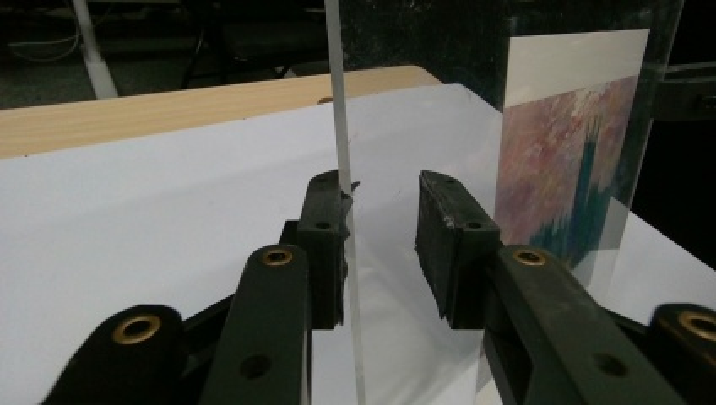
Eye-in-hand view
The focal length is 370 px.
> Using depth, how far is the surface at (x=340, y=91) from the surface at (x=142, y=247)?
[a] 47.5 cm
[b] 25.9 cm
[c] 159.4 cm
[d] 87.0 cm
b
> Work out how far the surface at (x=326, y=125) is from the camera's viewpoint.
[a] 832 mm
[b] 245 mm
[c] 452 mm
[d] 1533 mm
c
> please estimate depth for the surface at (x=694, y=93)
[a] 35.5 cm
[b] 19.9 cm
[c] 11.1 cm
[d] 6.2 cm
b
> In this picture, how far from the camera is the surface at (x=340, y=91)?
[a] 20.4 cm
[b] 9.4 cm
b
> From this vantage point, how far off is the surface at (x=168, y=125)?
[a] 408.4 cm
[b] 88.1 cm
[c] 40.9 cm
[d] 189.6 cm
c
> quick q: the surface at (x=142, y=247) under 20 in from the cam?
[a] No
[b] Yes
b
